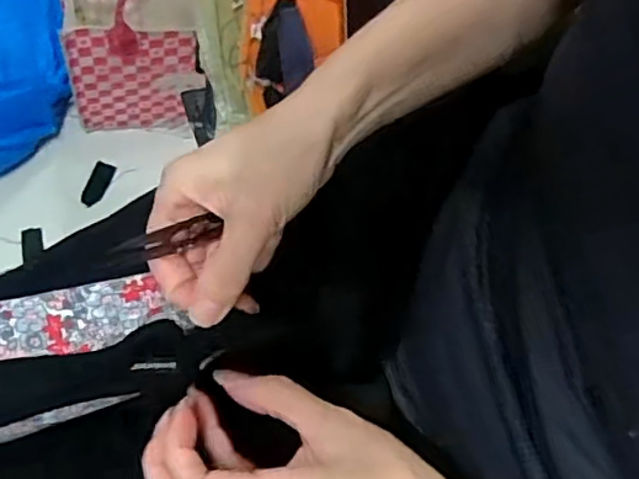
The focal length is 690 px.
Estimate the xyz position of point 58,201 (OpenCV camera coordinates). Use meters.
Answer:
(-0.323, -0.047, 0.811)

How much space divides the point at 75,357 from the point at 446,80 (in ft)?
0.826

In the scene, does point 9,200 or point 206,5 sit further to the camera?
point 9,200

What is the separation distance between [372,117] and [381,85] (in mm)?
17

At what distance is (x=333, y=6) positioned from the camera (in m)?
0.516

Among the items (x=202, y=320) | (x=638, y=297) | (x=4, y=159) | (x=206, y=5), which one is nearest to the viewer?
(x=638, y=297)

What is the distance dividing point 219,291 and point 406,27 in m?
0.173

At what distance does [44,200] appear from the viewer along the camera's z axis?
0.807 metres

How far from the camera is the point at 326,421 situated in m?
0.315

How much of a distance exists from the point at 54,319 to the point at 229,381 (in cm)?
9.7

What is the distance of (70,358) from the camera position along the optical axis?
331 mm

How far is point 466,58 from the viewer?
39.8 centimetres

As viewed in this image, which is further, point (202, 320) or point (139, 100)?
point (139, 100)

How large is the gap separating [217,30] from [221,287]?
246mm

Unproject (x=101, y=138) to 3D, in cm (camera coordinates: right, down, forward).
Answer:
(-28.1, -13.1, 85.3)

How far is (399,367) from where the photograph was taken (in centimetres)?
40.8

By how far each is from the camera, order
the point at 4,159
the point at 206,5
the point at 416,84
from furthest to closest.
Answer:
1. the point at 4,159
2. the point at 206,5
3. the point at 416,84

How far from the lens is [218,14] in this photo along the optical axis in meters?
0.487

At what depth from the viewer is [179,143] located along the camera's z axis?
88.3 centimetres

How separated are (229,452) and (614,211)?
0.650ft

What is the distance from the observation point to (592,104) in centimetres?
29.2

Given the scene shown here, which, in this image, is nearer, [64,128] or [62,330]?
[62,330]

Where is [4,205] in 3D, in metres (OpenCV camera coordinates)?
(-0.386, -0.042, 0.792)
